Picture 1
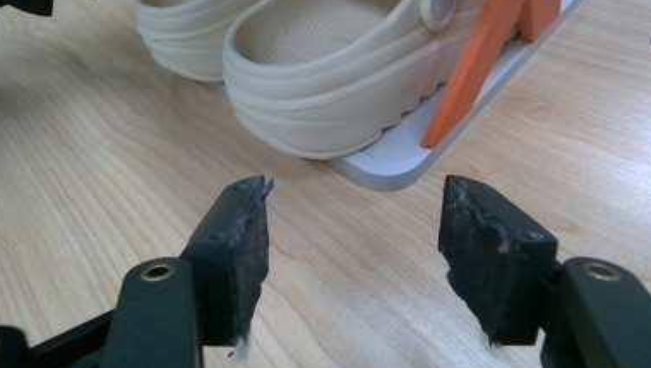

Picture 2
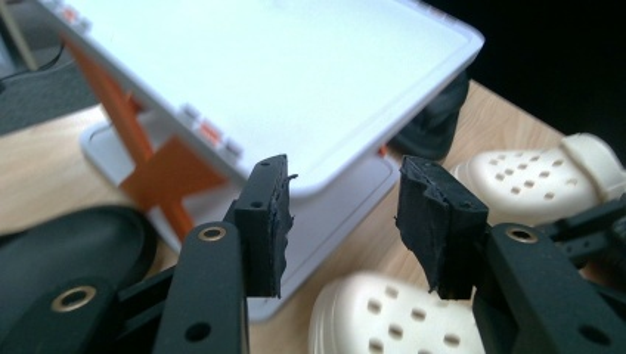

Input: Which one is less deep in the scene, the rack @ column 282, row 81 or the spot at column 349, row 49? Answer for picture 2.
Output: The rack @ column 282, row 81
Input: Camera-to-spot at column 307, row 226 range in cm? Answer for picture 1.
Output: Roughly 18.4 cm
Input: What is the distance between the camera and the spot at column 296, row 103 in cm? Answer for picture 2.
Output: Roughly 15.7 cm
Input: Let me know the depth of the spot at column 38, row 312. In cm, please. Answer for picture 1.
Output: Roughly 17.7 cm
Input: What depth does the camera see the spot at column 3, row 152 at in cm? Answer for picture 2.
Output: Roughly 29.6 cm
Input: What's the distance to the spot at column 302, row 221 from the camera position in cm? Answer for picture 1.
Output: Roughly 18.7 cm
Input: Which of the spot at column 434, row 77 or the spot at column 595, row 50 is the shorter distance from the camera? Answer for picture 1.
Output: The spot at column 434, row 77
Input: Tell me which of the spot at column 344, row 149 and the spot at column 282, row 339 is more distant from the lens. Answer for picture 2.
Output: The spot at column 282, row 339
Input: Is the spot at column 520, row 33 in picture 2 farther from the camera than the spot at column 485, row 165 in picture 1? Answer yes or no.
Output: Yes
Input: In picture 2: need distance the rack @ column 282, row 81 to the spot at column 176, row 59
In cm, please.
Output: Roughly 5.4 cm
